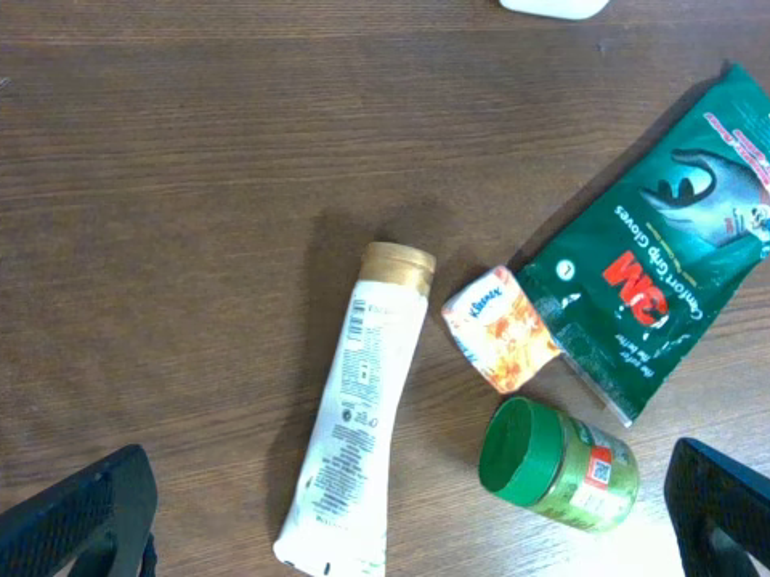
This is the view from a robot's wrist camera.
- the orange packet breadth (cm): 5.7
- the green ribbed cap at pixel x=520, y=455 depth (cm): 31.6
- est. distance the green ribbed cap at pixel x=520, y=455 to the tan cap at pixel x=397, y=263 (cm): 13.9
